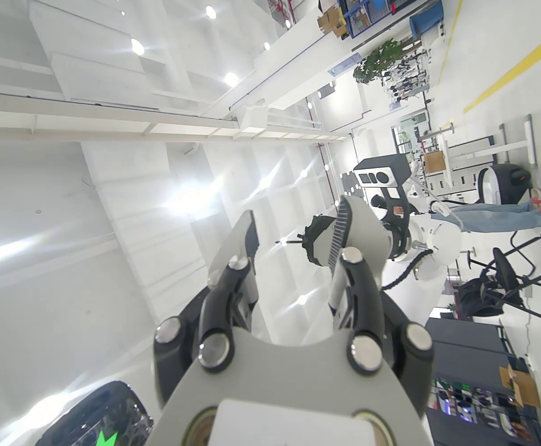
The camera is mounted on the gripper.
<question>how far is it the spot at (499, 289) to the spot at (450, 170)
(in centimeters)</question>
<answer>126.0</answer>
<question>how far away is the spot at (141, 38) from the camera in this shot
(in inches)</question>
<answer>147.2</answer>
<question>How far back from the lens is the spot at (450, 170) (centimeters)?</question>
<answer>189.3</answer>
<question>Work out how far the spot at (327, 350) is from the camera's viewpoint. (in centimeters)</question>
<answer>6.1</answer>
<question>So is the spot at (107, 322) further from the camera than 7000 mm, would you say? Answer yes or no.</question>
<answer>no</answer>
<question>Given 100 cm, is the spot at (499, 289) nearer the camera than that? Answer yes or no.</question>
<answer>no</answer>
